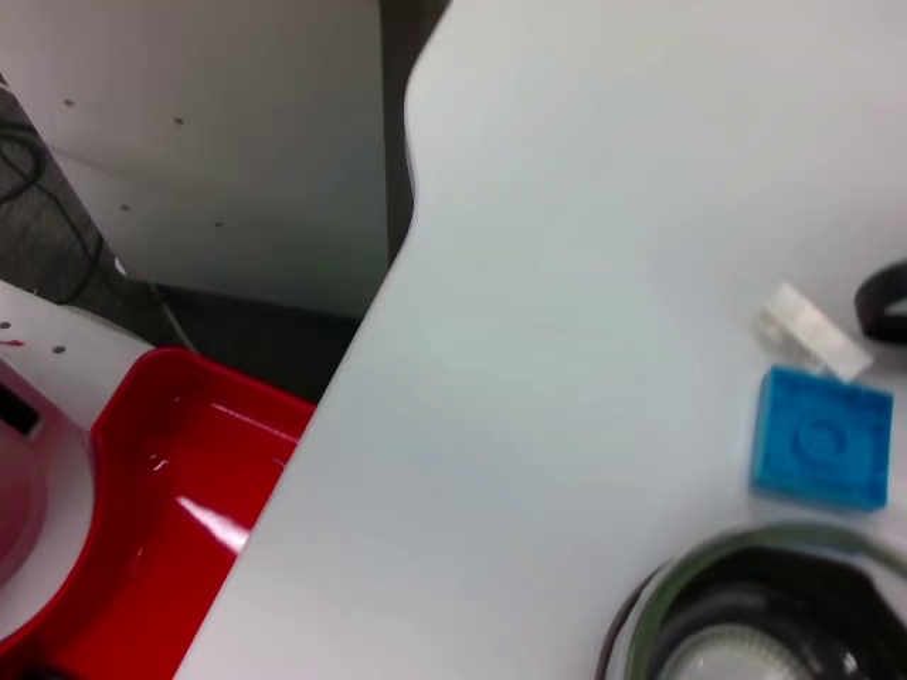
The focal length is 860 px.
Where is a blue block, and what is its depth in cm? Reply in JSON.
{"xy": [822, 441], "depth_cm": 22.9}
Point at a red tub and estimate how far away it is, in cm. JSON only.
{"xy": [158, 496], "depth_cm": 75.0}
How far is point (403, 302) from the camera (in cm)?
25.0
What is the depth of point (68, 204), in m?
1.179
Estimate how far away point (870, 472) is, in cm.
22.5
